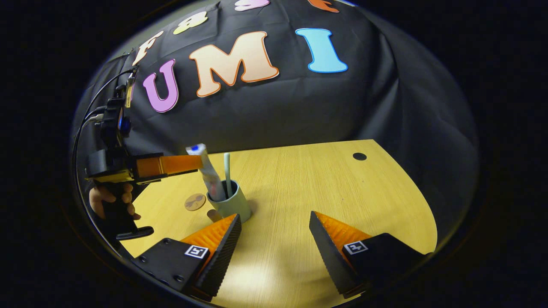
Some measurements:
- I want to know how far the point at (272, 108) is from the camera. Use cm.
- The point at (272, 108) sits about 52.8 cm away.
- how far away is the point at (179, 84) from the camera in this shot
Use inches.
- 17.6 in.
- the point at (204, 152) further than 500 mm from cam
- Nope.
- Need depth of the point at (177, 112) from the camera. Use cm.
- I'd say 52.5 cm.
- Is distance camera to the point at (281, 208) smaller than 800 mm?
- Yep.
